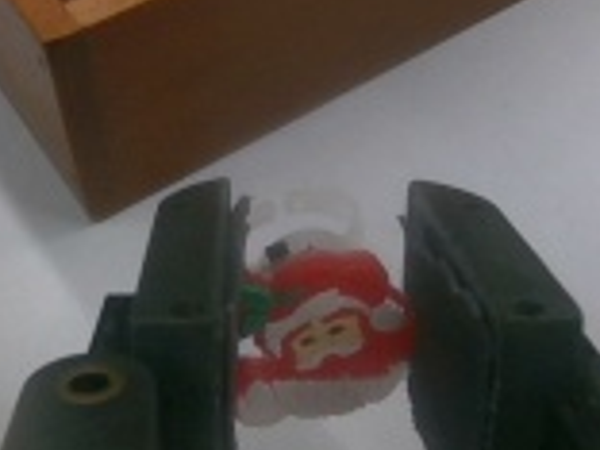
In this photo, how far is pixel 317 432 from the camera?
145mm

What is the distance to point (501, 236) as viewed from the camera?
0.287 ft

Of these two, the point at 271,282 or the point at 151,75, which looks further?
the point at 151,75

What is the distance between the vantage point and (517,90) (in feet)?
0.63

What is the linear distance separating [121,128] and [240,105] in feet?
0.09

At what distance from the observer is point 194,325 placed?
7.2 cm

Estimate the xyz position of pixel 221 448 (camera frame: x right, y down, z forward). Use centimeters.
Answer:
(-0.7, 2.0, 7.5)

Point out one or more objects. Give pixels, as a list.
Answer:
- small Santa ring (317,325)

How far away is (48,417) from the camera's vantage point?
0.211 feet

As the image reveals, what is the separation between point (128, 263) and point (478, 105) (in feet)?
0.28

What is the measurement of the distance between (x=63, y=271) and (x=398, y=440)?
0.07 meters

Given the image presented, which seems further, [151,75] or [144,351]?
[151,75]

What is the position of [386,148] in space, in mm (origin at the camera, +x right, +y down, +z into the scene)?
(18, -17, 182)

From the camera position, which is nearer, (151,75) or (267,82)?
(151,75)

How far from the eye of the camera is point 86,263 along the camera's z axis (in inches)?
6.38

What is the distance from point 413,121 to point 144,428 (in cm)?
13.4

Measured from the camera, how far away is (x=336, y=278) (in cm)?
9.0

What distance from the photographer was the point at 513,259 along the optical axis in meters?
0.08
